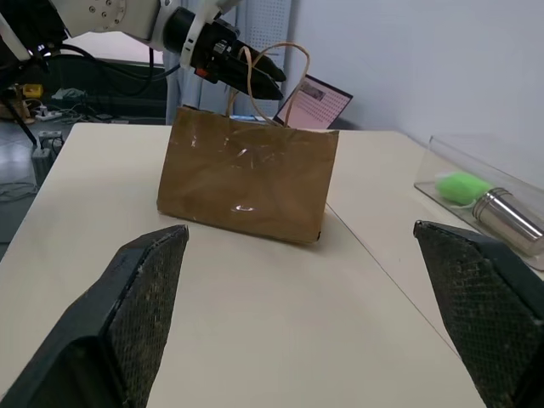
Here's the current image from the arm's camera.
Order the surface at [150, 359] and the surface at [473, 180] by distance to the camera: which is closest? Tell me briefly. The nearer one is the surface at [150, 359].
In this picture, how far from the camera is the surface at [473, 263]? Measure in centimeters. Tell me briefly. It's about 7.4 centimeters away.
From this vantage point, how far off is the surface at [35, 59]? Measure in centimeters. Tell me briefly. About 32.9 centimeters.
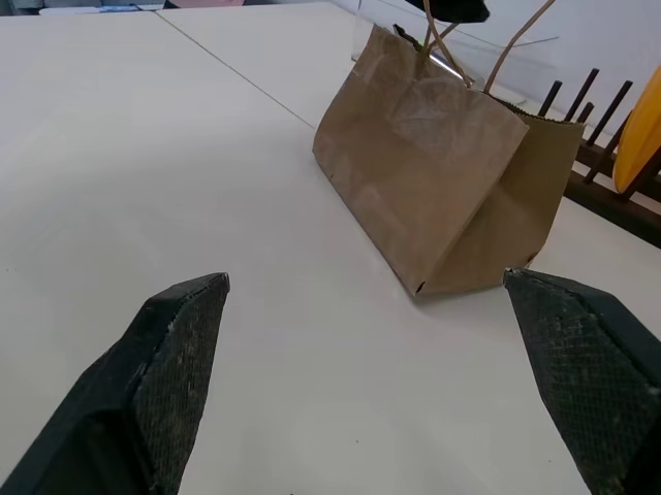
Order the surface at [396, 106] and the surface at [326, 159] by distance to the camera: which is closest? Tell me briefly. The nearer one is the surface at [396, 106].
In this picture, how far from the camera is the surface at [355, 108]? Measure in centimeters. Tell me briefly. It's about 33.5 centimeters away.
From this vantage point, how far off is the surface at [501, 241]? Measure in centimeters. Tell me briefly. About 26.7 centimeters.
